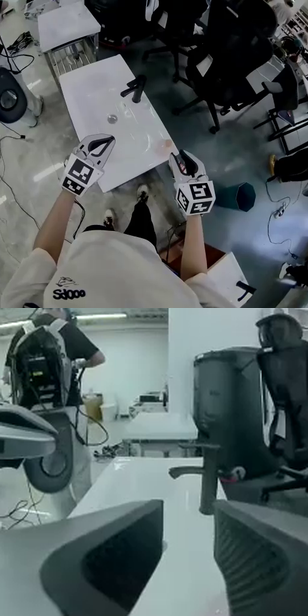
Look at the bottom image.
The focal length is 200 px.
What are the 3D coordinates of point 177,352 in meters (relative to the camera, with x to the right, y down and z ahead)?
(0.202, -1.032, 1.698)

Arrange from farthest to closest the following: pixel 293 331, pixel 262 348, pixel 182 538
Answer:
pixel 262 348, pixel 293 331, pixel 182 538

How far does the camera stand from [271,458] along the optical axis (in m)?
1.527

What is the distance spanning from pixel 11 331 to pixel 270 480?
6.542 m

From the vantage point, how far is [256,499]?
1338 millimetres

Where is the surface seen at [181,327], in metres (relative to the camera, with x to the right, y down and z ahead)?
(0.230, -1.261, 1.590)

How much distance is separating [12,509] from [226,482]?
188.8 cm

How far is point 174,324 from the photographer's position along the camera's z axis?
1589mm

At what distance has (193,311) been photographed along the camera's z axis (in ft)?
4.927

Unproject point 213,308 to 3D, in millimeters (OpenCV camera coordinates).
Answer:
(716, -1917, 1957)

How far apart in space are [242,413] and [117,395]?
4286 mm

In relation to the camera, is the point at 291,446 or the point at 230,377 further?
the point at 230,377

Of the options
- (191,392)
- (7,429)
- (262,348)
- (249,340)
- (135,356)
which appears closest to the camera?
(7,429)

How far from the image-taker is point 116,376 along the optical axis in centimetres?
486.8

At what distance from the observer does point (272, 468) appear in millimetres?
1570

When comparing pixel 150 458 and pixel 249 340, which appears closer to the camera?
pixel 150 458

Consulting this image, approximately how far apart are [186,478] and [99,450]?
2.678 meters

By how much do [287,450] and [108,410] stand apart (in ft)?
15.747

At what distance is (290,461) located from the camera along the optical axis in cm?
98.2

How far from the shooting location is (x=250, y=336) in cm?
207.6

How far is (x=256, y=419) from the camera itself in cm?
139.0

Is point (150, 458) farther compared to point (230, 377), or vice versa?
point (230, 377)

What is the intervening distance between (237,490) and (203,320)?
2057 millimetres
